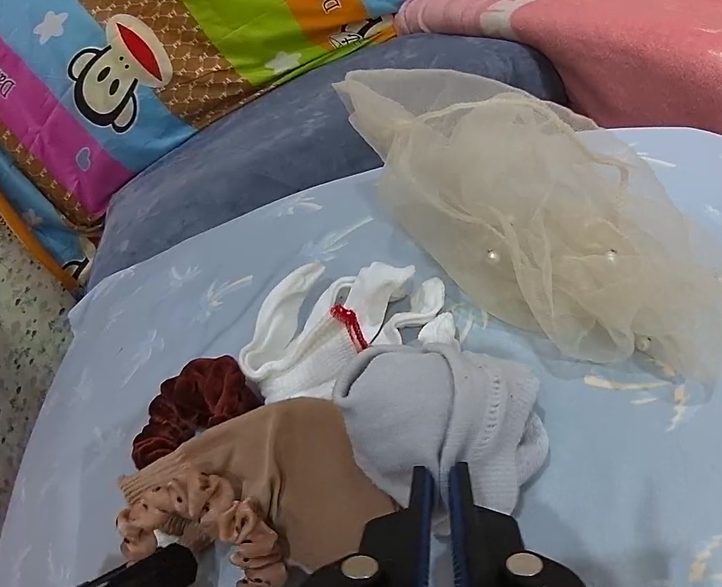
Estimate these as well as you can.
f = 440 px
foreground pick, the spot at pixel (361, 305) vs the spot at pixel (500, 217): The spot at pixel (500, 217).
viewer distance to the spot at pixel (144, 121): 722 mm.
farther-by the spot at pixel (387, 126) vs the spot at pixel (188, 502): 26 mm.
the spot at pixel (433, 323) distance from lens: 196 mm.
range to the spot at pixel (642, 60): 338 mm.
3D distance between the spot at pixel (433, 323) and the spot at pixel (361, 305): 34 mm.
